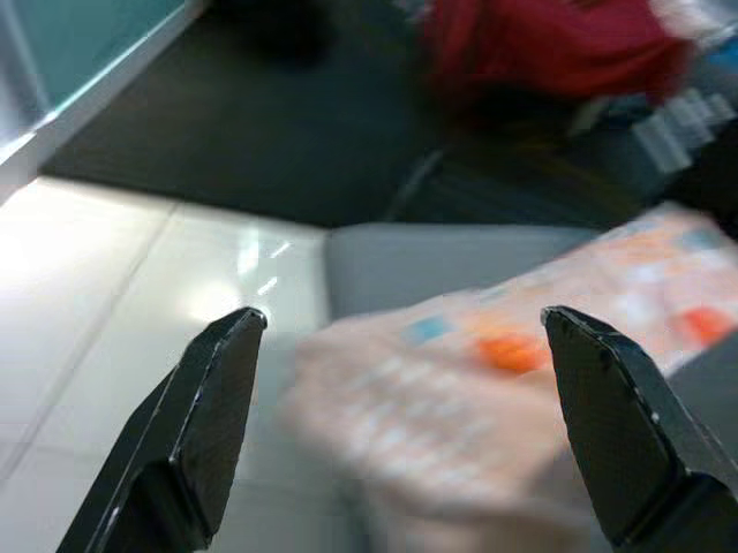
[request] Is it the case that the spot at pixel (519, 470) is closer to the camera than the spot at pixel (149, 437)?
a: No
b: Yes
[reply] a: No
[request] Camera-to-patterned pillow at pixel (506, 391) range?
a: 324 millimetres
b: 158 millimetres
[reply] a: 324 millimetres
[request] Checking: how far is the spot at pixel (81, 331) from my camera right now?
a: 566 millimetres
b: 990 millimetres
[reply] b: 990 millimetres
